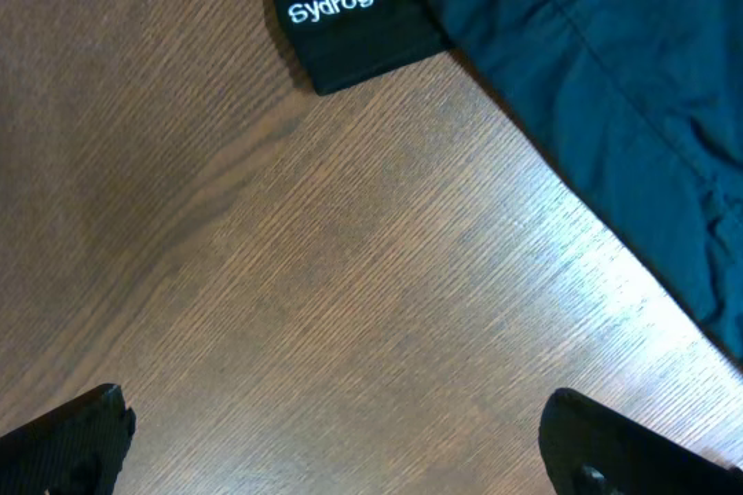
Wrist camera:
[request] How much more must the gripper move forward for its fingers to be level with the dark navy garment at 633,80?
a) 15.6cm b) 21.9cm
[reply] a
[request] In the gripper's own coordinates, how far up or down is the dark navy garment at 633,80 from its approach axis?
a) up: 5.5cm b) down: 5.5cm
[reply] a
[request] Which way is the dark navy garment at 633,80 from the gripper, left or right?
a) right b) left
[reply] a
